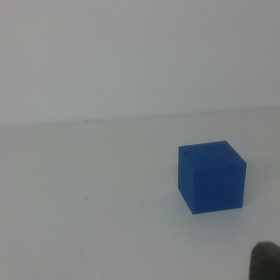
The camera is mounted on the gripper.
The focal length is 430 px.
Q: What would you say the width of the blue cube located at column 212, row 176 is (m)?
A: 0.069 meters
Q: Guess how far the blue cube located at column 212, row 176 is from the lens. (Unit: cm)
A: 39.6 centimeters
